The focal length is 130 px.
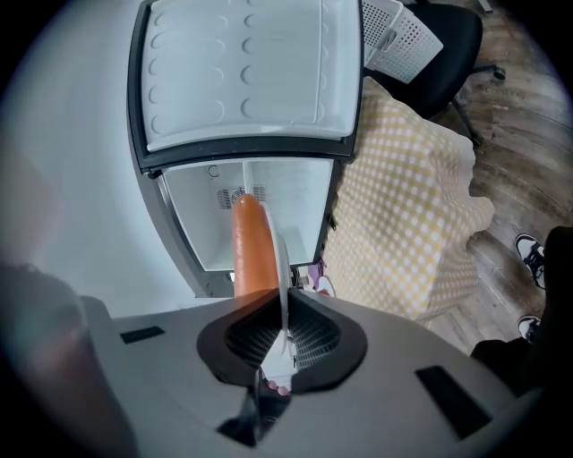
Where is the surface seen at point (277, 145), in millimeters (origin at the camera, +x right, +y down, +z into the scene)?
(-17, -133, 201)

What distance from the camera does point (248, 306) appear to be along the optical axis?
0.243 feet

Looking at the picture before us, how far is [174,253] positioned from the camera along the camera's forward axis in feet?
3.952

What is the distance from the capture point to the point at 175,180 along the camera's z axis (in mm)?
254

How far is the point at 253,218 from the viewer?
11.4cm

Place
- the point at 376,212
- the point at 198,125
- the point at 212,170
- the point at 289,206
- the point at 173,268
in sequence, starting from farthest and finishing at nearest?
the point at 173,268 > the point at 289,206 > the point at 212,170 > the point at 376,212 > the point at 198,125

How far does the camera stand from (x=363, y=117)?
20.3 cm

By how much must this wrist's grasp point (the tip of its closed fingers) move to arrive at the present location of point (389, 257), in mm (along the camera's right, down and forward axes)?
(179, -1, 86)

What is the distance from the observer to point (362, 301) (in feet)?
0.863

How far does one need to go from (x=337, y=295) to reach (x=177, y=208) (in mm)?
512

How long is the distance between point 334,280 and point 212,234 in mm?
467

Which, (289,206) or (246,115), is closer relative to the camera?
(246,115)

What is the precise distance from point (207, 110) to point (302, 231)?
48.6 centimetres

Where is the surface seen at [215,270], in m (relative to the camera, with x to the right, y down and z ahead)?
(-0.261, 0.159, 0.441)

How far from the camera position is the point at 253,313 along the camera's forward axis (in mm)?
70

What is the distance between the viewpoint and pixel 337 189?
33.5 centimetres

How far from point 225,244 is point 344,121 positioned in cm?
56.6

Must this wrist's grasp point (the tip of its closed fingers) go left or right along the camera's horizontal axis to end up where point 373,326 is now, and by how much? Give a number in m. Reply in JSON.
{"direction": "right", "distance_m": 0.051}

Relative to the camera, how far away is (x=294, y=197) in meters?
0.532

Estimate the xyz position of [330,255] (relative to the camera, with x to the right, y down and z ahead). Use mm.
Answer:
(137, 92, 414)

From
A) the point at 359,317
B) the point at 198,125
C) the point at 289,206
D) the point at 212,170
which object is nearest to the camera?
the point at 359,317

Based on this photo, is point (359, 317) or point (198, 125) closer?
point (359, 317)

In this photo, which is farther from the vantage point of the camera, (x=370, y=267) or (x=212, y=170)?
(x=212, y=170)

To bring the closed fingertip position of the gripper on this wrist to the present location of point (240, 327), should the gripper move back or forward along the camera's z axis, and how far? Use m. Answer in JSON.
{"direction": "back", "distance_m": 0.048}

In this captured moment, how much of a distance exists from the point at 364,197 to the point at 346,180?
0.242 feet

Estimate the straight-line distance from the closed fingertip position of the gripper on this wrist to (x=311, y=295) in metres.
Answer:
0.028

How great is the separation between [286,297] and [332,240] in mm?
323
